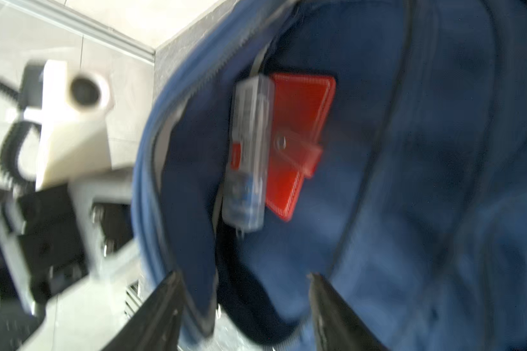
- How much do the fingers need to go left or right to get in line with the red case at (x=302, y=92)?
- In the left-right direction, the red case is displaced from the claw by 3.9 centimetres to the right.
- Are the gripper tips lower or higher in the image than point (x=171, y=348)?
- The gripper tips are higher in the image.
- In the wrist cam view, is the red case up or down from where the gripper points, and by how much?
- For the arm to point straight at the red case, its up/down shift in the gripper's own frame is 5.6 centimetres up.
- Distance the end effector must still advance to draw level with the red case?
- The axial distance from the jaws to the red case is 10.9 centimetres.
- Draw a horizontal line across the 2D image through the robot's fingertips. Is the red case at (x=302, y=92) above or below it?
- In the 2D image, the red case at (x=302, y=92) is above the robot's fingertips.
